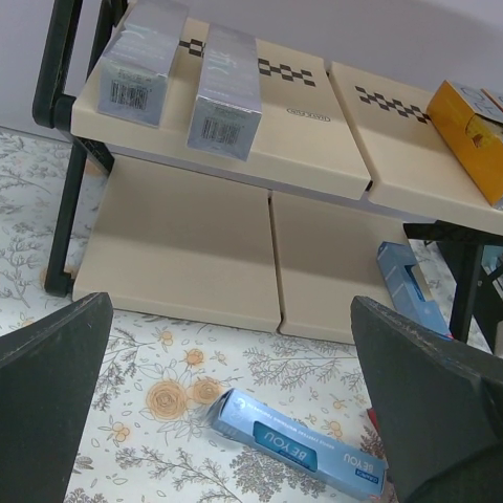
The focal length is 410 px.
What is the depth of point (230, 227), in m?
0.55
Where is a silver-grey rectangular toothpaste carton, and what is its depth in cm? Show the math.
Pixel: (226, 110)
Opposite edges: (198, 86), (260, 98)
Size in pixels = sqrt((260 - 198)**2 + (98 - 86)**2) = 63 px
Physical size ~ 4.2 cm
Distance from the camera = focal length * physical size / size in pixels = 410 * 4.2 / 63 = 27.3 cm
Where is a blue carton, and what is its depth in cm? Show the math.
Pixel: (240, 418)
Opposite edges: (289, 465), (306, 428)
Size in pixels = sqrt((306 - 289)**2 + (465 - 428)**2) = 41 px
Physical size ~ 3.8 cm
Distance from the camera = focal length * physical size / size in pixels = 410 * 3.8 / 41 = 38.0 cm
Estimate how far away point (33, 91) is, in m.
0.58
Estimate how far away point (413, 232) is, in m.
0.65
